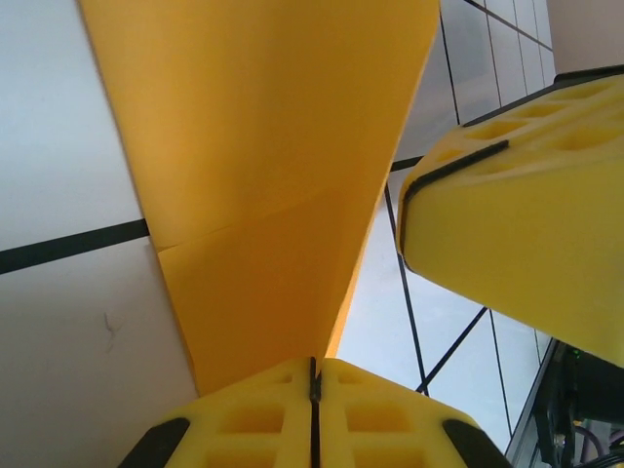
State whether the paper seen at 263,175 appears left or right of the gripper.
Left for the paper seen at 263,175.
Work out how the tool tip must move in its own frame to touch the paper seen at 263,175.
It's 1.6 centimetres to the left, 3.7 centimetres up and 4.3 centimetres forward.
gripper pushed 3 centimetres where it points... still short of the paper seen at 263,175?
yes
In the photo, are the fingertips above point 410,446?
Yes.
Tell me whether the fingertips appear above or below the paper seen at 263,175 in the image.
In the image, the fingertips are below the paper seen at 263,175.
